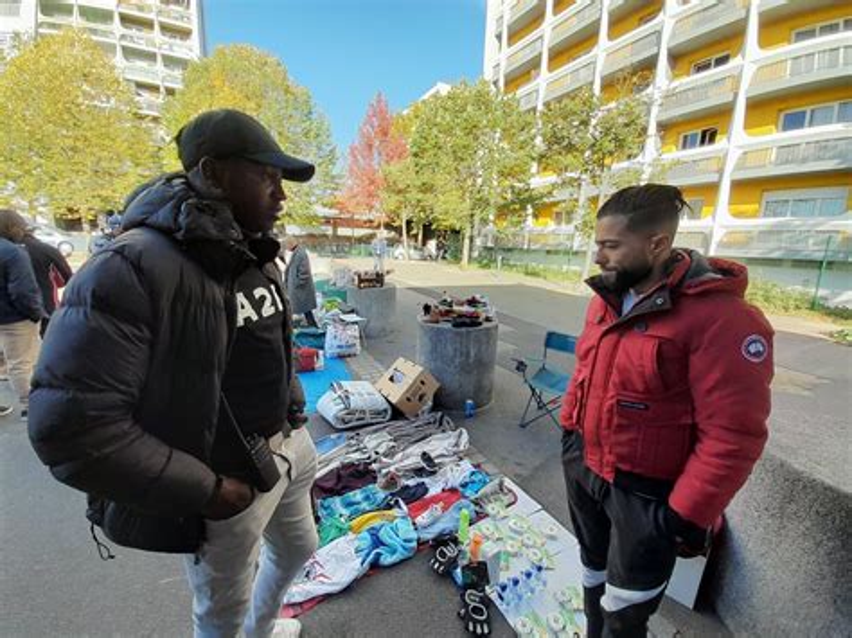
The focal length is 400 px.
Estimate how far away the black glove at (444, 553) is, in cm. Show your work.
Edges: (450, 534), (442, 576)
Actual size ≈ 26.9 cm
Size in the image = √((450 − 442)² + (576 − 534)²) = 43 px
Depth = focal length × actual size ÷ size in the image = 400 × 26.9 ÷ 43 = 250.2 cm
